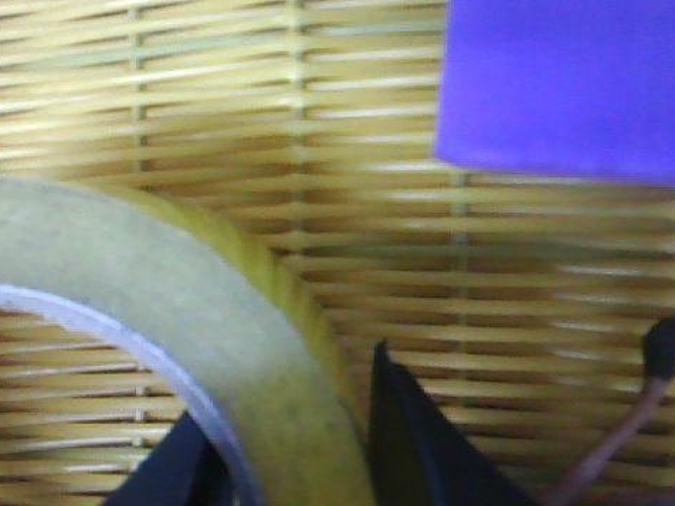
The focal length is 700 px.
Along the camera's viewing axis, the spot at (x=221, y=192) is 0.144 m out.
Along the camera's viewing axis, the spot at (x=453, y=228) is 0.138 m out.
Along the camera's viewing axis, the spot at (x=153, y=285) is 0.090 m out.
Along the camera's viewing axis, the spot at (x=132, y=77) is 0.147 m out.
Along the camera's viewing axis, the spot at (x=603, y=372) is 0.134 m out.
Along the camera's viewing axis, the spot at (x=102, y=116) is 0.148 m out.
